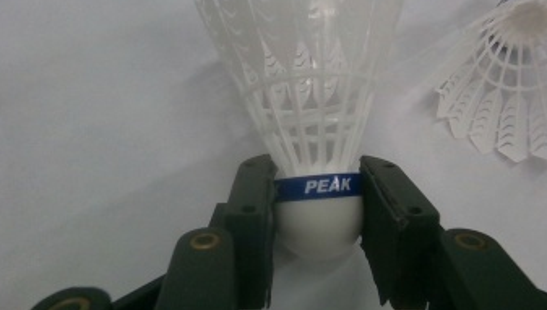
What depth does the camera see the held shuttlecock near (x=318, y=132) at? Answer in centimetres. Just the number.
8.0

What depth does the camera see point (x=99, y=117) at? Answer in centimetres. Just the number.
11.8

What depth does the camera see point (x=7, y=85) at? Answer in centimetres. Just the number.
11.7

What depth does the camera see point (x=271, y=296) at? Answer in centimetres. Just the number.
10.6

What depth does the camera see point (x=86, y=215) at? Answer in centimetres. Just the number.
10.6

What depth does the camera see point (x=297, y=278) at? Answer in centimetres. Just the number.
11.0

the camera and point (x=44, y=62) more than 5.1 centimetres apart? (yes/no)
yes

